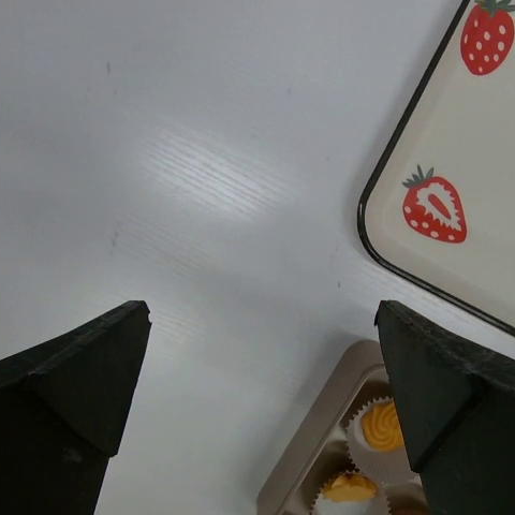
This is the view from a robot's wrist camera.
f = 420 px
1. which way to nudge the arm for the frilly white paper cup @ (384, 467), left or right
right
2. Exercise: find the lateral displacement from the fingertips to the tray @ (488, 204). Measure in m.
right: 0.174 m
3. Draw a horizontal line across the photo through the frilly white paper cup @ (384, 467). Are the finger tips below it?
no
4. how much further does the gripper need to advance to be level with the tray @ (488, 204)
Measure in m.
0.164 m
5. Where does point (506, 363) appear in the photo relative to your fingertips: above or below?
below
